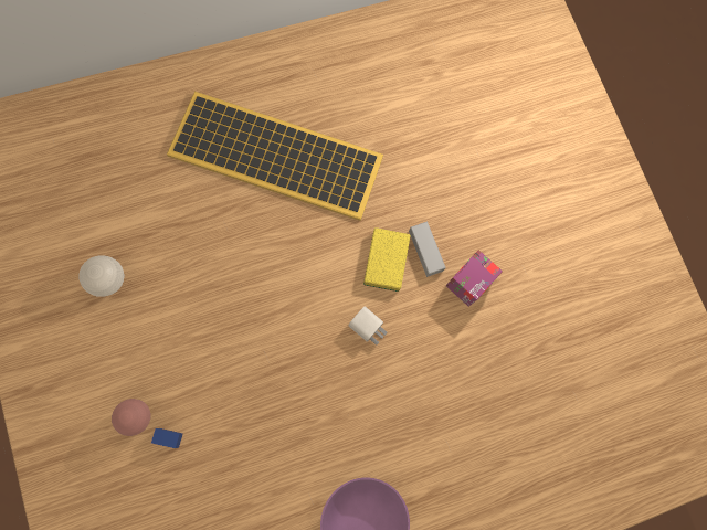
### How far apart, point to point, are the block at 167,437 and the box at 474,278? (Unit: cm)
55.0

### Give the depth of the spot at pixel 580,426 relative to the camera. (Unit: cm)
106.2

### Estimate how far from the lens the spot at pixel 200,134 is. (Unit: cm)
114.1

